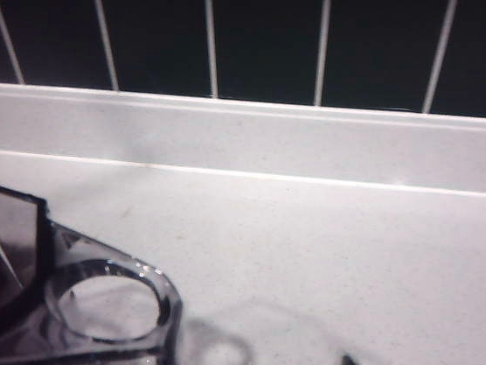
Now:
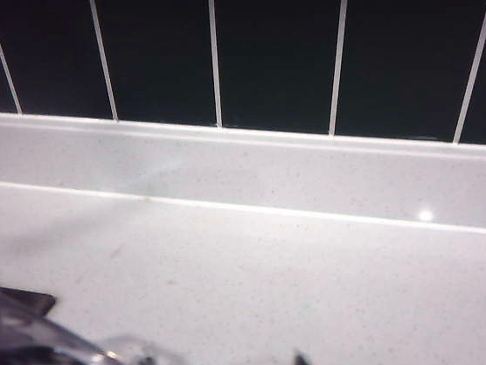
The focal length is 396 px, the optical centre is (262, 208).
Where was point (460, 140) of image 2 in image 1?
[429, 111]
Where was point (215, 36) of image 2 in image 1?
[212, 13]
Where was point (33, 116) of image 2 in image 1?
[36, 87]
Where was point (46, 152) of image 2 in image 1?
[49, 122]
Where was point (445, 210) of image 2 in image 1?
[415, 173]
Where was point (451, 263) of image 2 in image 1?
[419, 218]
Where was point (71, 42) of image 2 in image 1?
[74, 16]
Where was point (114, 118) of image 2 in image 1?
[116, 89]
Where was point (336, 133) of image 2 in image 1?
[321, 104]
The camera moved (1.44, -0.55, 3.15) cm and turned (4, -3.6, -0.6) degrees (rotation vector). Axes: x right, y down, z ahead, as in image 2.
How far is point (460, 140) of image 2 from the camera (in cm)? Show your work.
In image 1: (429, 111)
Lens distortion: small
Corrected for the turn = (429, 111) rotated by (-4, 3.6, 0.6) degrees = (457, 139)
Disparity in x = 457 - 460 = -3 px, too small to triangulate
Depth by eye ≈ 25.2 cm
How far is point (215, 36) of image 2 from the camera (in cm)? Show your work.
In image 1: (212, 13)
Lens distortion: small
Corrected for the turn = (212, 13) rotated by (-4, 3.6, 0.6) degrees = (240, 47)
Disparity in x = 240 - 215 = 25 px
Pixels from centre = 240 - 262 = -22 px
Depth = (focal length × move right - pixels from centre × move ahead) / disparity = (396 × 1.44 - (-22) × 3.15) / 25 = (570.24 - (-69.3)) / 25 = 639.54 / 25 = 25.6 cm
